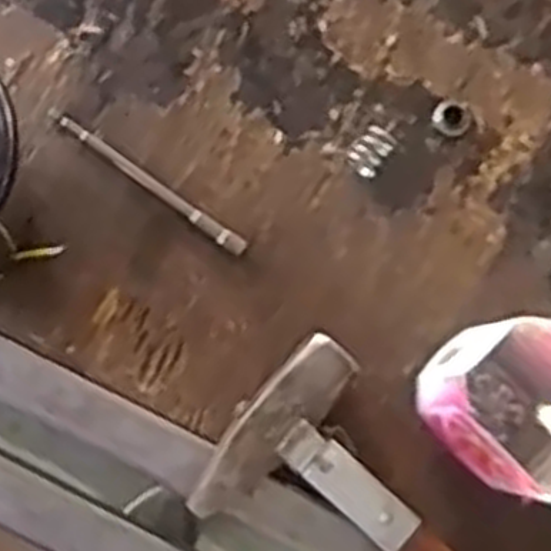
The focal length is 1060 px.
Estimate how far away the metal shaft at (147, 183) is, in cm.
66.6
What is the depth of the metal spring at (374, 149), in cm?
66.9
